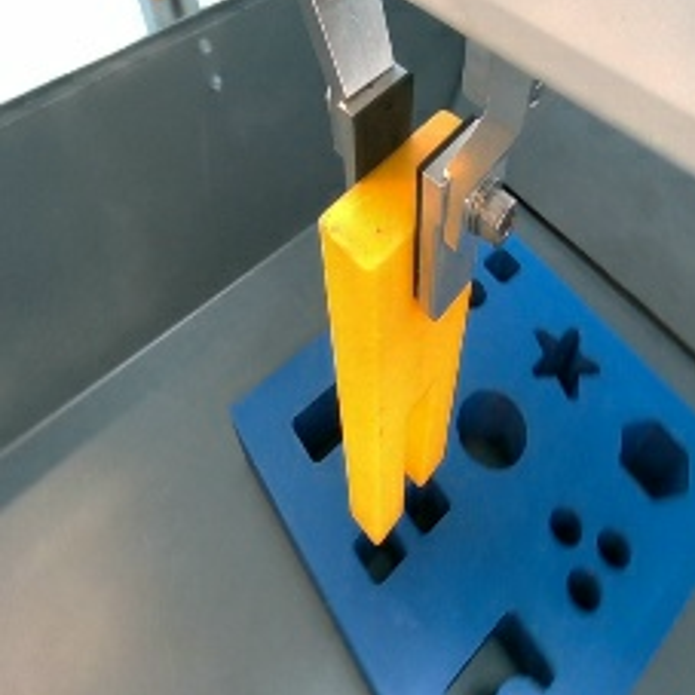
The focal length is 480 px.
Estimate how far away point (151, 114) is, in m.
0.328
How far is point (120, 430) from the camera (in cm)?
34.7
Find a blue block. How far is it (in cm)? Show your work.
Location: (577, 506)
Endpoints: (332, 608), (693, 414)
Apparent span = √((693 - 332)² + (608 - 414)²) = 410 px
Real span ≈ 23.8 cm
Depth = focal length × real span / apparent span = 480 × 23.8 / 410 = 27.9 cm
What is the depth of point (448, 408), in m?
0.218
